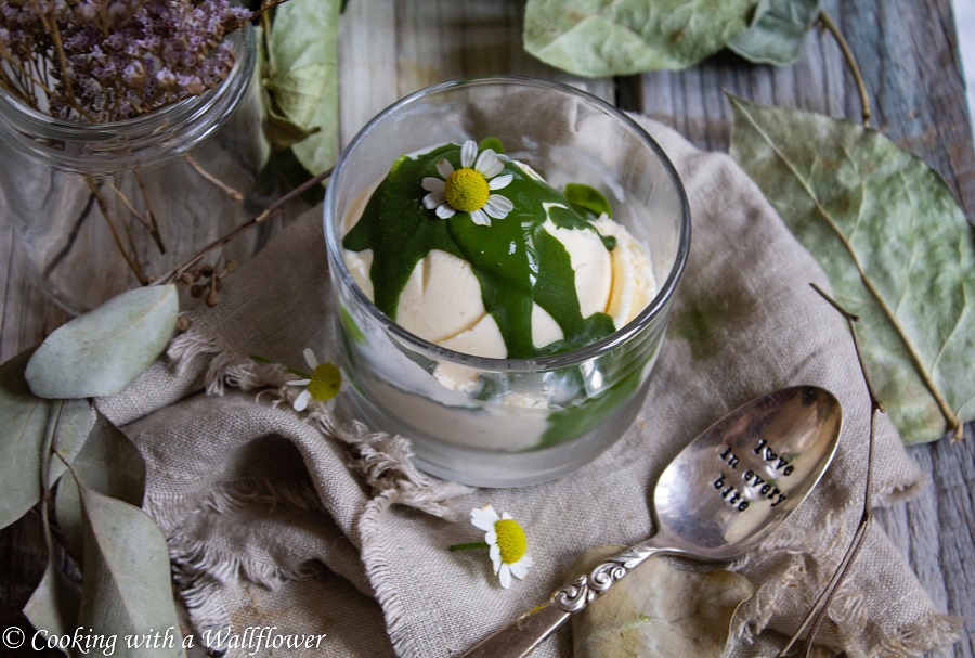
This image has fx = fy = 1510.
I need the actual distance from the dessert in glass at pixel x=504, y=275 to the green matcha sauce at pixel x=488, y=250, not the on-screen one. 0.7 cm
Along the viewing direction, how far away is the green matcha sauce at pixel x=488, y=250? 34.8 cm
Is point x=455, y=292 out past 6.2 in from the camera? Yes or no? yes
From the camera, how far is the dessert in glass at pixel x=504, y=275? 34.9 cm
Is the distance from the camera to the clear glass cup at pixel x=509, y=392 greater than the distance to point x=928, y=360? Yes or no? no
